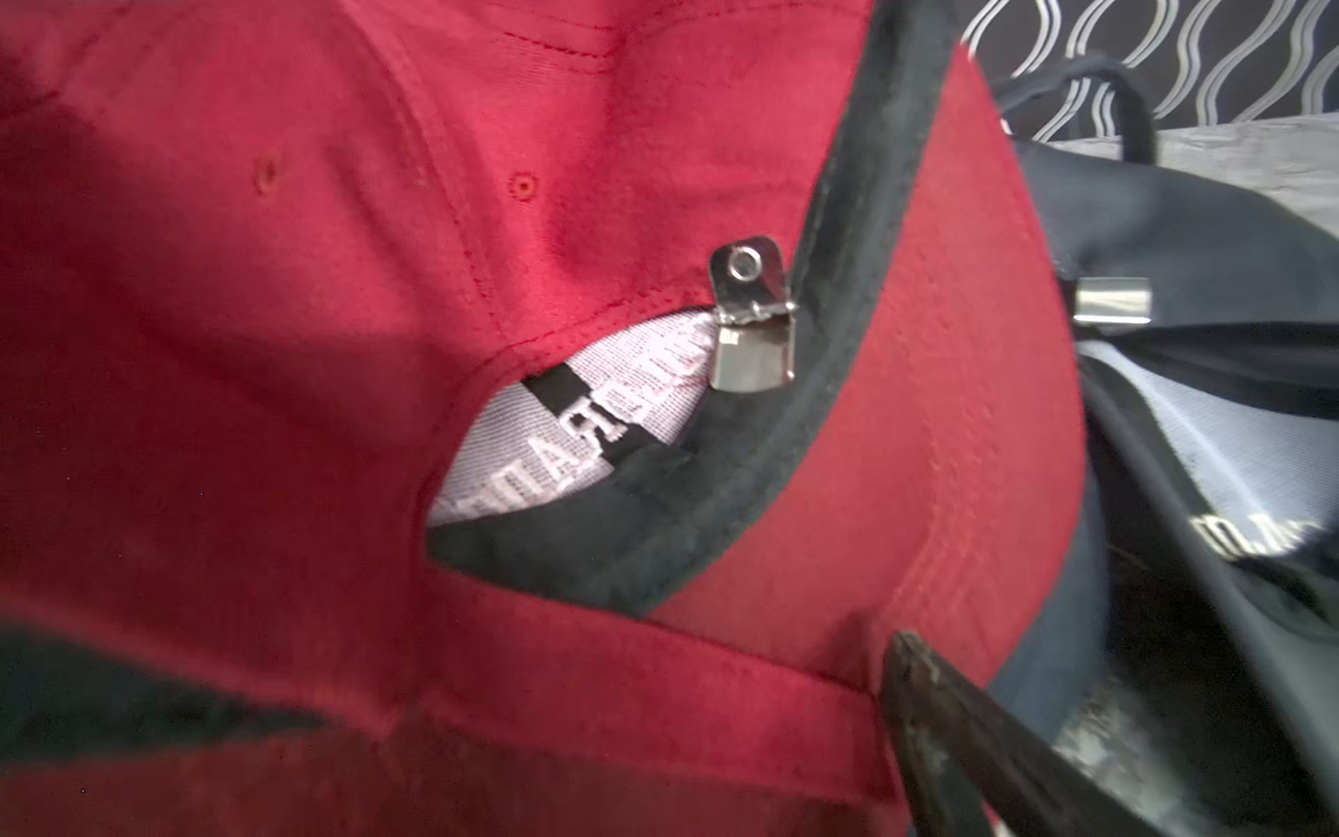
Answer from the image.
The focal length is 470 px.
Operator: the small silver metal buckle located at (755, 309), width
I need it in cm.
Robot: 1.6
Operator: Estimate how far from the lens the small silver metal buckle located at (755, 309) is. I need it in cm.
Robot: 9.7
